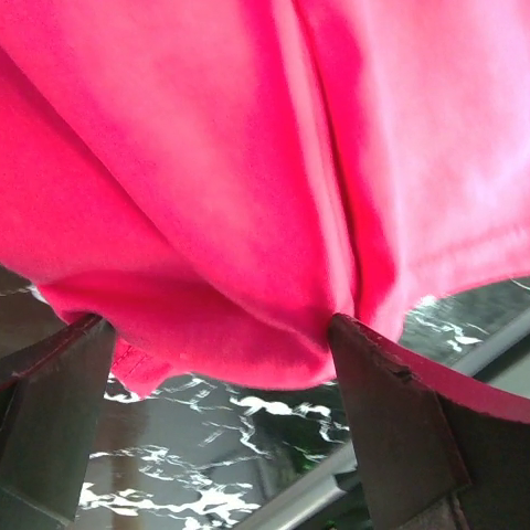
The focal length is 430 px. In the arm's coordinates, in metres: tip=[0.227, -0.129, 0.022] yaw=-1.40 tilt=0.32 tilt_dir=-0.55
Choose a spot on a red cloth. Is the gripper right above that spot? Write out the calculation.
Red cloth: pixel (212, 176)
Where the gripper would land: (222, 324)
Offset right in the image ≈ -0.002 m
Offset up in the image ≈ 0.056 m
Image right, in the arm's axes = (cos(yaw), sin(yaw)) = (cos(-1.40), sin(-1.40)) = (0.170, -0.985)
Image up, in the arm's axes = (-sin(yaw), cos(yaw)) = (0.985, 0.170)
Move = offset right × image right + offset up × image up = -0.002 × (0.170, -0.985) + 0.056 × (0.985, 0.170) = (0.055, 0.011) m
Target = tip + move = (0.227, -0.129) + (0.055, 0.011) = (0.282, -0.118) m
Distance to move = √(0.055² + 0.011²) = 0.056 m
Lined up (within 0.02 m)? 0.056 ≥ 0.02, so no
